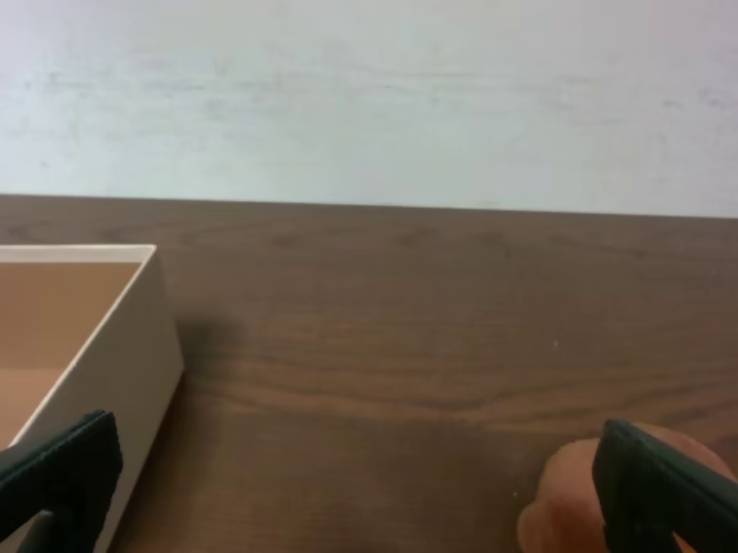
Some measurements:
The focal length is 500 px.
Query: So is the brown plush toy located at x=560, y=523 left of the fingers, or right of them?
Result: right
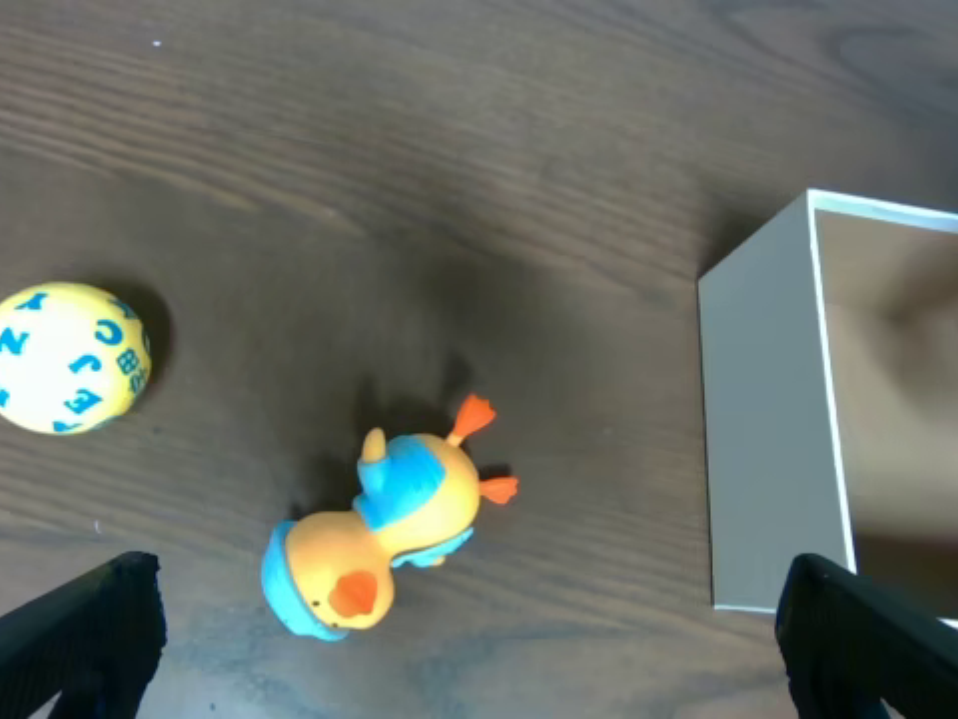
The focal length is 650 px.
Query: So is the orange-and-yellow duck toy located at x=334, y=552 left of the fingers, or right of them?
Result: left
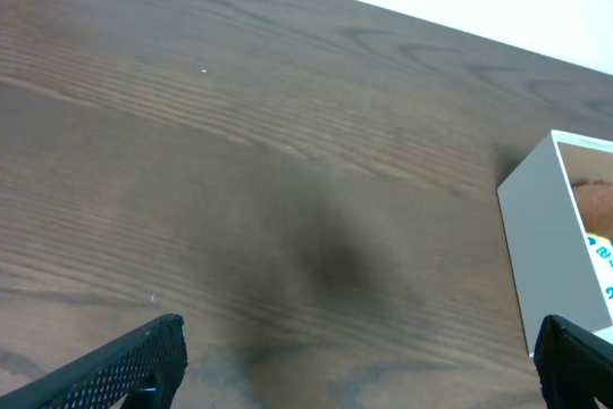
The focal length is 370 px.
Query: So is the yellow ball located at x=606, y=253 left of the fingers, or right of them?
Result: right
